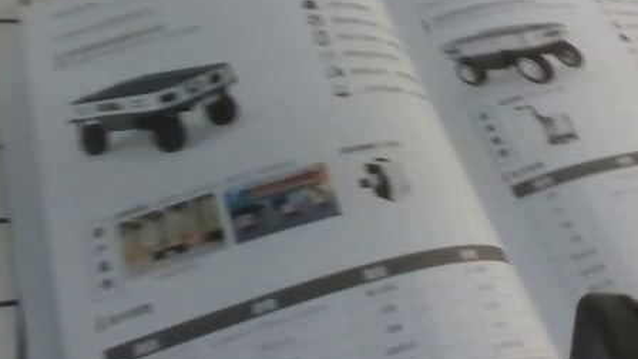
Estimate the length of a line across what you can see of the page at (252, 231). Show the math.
Physical size: about 18.6 cm
Opposite edges: (51, 259), (477, 201)
Size in the image = sqrt((477 - 51)^2 + (259 - 201)^2) = 430 px
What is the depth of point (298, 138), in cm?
36.7
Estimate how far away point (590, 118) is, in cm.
43.8
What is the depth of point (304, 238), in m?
0.340
